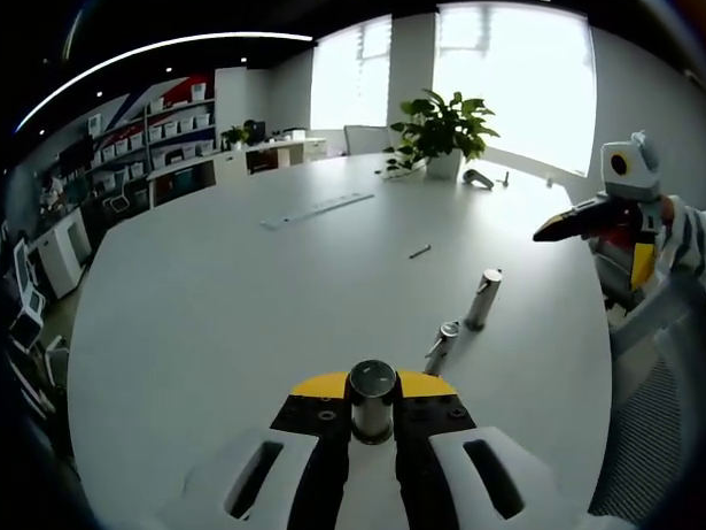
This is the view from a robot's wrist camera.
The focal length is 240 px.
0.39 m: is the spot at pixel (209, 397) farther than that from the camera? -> Nope
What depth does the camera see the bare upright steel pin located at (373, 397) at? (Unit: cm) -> Around 9.0 cm
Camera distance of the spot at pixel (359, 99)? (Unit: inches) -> Around 114.2 in
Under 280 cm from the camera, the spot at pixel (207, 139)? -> Nope
